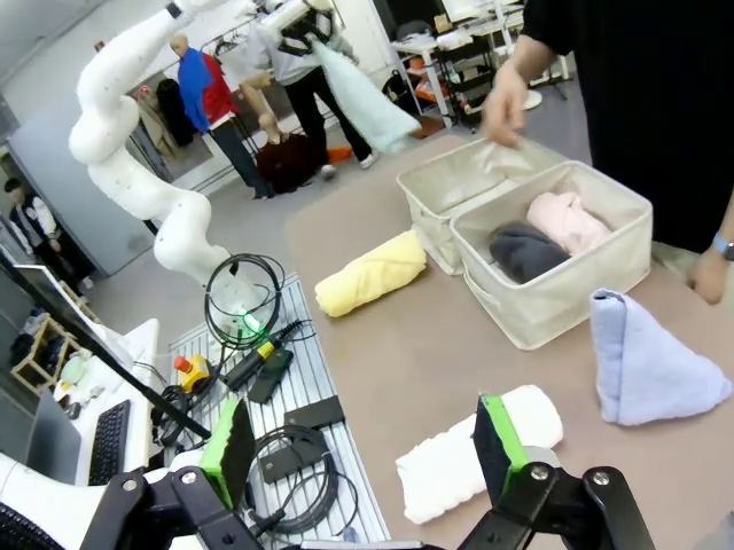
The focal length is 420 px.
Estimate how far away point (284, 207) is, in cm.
339.8
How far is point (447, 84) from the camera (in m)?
2.848
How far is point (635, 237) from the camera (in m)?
0.530
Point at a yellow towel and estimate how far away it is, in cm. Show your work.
Position in the image: (396, 262)
Edge pixels: (319, 302), (423, 249)
Apparent size = sqrt((423 - 319)^2 + (302 - 249)^2) = 117 px
Physical size: about 22.0 cm
Depth = focal length * physical size / apparent size = 420 * 22.0 / 117 = 79.0 cm
